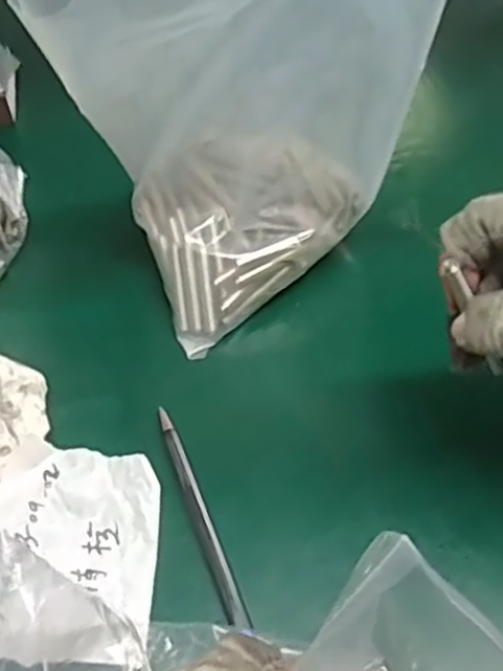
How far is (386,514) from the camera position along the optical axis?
1.142 feet

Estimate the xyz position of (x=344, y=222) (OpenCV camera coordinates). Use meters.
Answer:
(0.055, -0.067, 0.428)

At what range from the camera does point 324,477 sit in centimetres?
36.0

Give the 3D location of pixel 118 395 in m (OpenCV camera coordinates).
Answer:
(-0.069, 0.031, 0.388)

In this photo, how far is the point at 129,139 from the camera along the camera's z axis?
0.406m

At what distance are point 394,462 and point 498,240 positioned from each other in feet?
0.462

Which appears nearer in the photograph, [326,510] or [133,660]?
[133,660]

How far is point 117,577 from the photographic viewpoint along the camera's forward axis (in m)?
0.333

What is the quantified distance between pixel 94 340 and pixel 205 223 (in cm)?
9.0

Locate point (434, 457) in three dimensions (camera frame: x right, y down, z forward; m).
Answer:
(0.091, 0.061, 0.362)

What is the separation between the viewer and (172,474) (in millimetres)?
358

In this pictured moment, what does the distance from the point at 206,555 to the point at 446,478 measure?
120mm

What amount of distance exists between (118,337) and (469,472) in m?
0.201

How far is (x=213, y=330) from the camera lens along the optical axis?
1.335 ft

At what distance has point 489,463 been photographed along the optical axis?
1.166 ft

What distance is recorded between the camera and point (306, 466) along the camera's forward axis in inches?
14.37

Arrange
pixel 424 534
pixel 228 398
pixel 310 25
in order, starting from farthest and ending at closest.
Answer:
1. pixel 228 398
2. pixel 424 534
3. pixel 310 25

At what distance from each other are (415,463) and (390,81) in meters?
0.184

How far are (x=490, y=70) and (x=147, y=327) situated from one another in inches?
15.63

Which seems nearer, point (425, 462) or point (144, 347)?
point (425, 462)

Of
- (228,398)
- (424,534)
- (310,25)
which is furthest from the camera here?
(228,398)

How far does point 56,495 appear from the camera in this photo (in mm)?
352

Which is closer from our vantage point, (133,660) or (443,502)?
(133,660)
